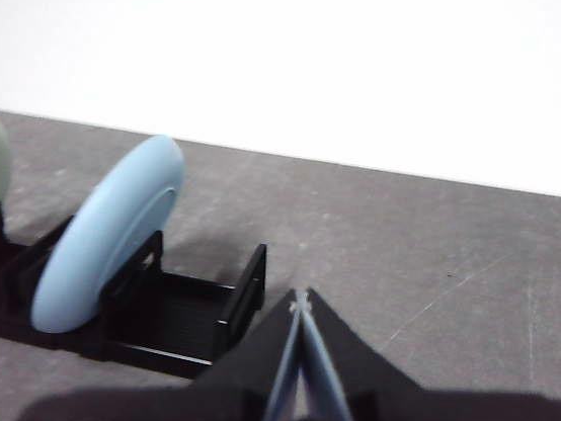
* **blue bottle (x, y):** Not in the image
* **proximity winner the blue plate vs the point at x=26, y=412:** The point at x=26, y=412
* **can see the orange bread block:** NO
